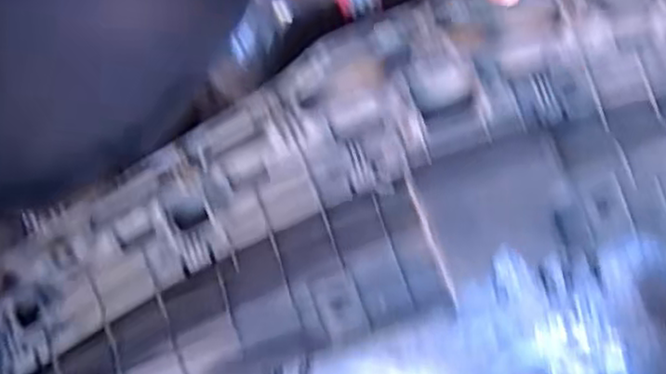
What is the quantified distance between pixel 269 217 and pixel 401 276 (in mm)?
133

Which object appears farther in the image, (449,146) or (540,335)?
(449,146)

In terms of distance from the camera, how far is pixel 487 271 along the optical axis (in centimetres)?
60.5

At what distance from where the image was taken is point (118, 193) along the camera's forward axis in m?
0.619

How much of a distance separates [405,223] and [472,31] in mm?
183

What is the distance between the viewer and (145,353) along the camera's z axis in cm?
63.5

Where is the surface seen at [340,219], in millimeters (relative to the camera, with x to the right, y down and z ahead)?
(10, 30, 641)

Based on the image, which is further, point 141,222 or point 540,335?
point 141,222

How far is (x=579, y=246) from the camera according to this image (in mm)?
607

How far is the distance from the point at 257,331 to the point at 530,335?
243 millimetres

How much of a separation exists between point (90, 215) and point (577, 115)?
0.446m

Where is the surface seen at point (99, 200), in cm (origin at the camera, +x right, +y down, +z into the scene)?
(-19.4, 1.1, 62.0)

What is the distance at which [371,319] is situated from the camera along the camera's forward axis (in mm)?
634

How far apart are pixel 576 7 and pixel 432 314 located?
30.3 centimetres

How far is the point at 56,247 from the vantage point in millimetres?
620

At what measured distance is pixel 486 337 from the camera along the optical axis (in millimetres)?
596

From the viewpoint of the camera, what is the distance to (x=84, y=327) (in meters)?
0.648

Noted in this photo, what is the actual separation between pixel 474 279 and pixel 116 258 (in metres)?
0.319

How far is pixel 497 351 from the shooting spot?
59.2cm

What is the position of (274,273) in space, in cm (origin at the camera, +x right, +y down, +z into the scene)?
(-5.0, 7.7, 63.2)
